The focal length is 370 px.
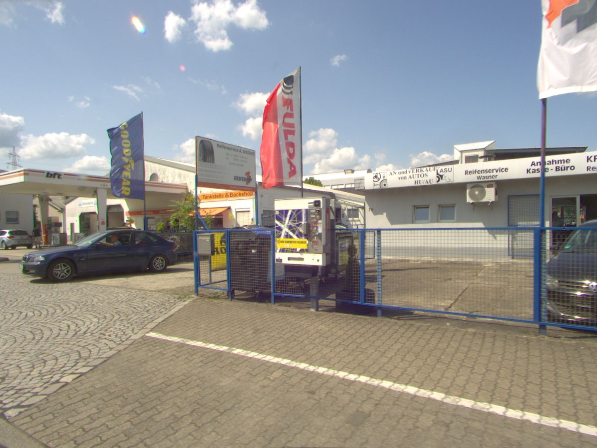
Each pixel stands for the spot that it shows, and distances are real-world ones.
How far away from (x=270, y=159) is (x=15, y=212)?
5211 centimetres

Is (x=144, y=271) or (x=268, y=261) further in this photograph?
(x=144, y=271)

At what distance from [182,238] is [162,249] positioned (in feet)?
15.6

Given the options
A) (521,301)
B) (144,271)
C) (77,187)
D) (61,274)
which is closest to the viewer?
(521,301)

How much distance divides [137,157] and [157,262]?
5.56 meters

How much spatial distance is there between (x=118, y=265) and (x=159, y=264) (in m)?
1.31

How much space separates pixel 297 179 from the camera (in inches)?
436

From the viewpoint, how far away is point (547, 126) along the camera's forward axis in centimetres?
431

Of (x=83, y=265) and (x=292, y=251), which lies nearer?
(x=292, y=251)

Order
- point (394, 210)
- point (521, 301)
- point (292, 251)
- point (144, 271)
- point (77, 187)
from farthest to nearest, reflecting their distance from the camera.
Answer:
1. point (77, 187)
2. point (394, 210)
3. point (144, 271)
4. point (521, 301)
5. point (292, 251)

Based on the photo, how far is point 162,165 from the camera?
1359 inches

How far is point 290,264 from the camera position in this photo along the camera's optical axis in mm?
5950

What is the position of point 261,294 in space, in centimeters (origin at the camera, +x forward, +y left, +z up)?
(721, 72, -132)

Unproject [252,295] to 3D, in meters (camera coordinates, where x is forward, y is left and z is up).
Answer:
(8.09, 1.02, -1.52)

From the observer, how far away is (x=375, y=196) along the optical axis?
50.2 feet

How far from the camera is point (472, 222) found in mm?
13243

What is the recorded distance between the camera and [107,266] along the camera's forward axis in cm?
1098

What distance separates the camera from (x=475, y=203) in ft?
43.2

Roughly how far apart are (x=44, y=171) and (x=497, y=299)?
2606 centimetres

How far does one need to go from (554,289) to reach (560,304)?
22 centimetres

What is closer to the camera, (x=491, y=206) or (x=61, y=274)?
(x=61, y=274)

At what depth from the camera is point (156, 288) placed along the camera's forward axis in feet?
28.5

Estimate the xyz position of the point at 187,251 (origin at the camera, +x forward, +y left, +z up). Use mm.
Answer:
(17171, 5142, -1216)
